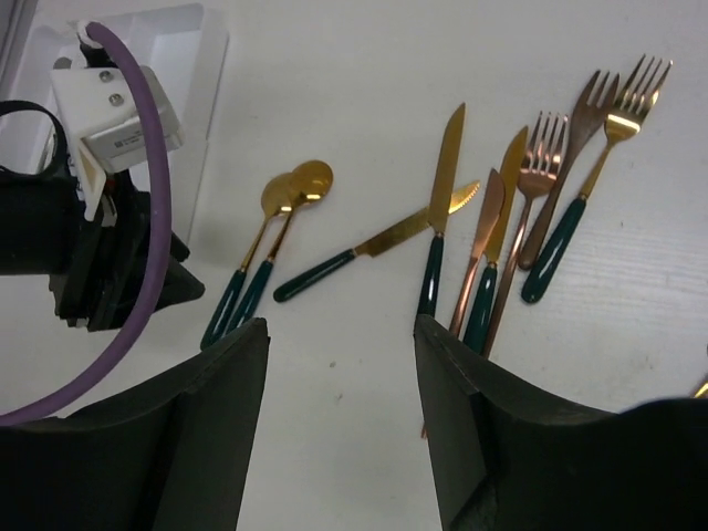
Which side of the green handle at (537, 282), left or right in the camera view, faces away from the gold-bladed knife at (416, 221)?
right

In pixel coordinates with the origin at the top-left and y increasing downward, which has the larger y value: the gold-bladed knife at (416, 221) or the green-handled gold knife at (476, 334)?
the green-handled gold knife

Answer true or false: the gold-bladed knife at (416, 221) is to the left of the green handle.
true

